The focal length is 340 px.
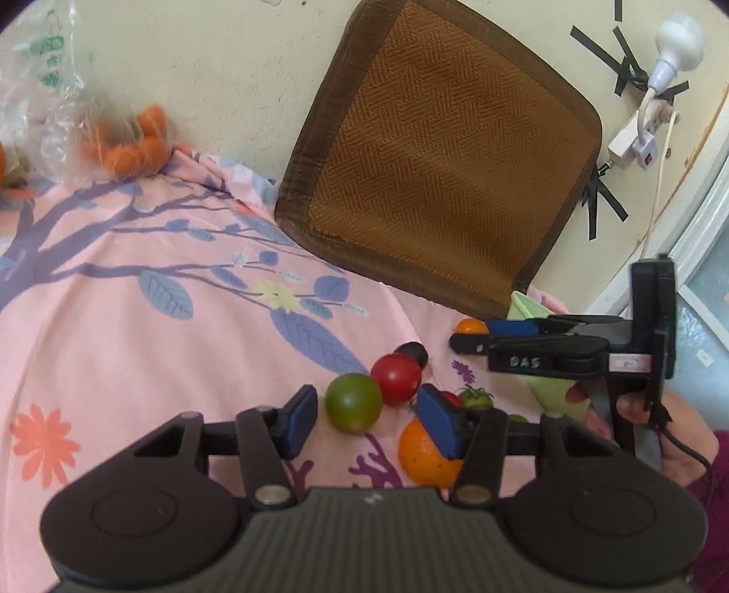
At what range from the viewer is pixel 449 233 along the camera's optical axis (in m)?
0.423

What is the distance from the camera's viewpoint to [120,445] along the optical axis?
0.096 meters

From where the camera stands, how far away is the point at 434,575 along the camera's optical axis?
39mm

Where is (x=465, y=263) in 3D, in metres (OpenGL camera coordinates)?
(0.128, 0.068, -0.450)

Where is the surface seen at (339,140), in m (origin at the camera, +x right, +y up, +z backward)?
(-0.035, 0.186, -0.330)

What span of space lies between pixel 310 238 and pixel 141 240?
166 millimetres

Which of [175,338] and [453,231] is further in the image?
[453,231]

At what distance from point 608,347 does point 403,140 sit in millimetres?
292

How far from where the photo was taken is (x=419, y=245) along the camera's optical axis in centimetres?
42.0

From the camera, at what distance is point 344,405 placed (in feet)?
0.510

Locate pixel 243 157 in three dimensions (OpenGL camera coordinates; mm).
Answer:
(-143, 173, -330)

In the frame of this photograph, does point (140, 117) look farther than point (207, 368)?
Yes

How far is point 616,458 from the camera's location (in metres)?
0.060

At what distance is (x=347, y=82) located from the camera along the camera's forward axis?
11.48 inches

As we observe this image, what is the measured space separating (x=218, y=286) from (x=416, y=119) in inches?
10.93

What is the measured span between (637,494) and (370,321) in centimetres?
22.6

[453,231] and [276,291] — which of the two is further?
[453,231]

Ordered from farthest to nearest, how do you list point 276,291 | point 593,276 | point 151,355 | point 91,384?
point 593,276, point 276,291, point 151,355, point 91,384

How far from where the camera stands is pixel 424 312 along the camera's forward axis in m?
0.330

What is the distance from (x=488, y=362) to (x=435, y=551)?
0.669 feet

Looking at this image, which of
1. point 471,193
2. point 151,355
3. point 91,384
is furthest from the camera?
point 471,193

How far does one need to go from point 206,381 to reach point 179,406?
0.020 m

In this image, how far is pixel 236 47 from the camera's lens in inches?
9.66
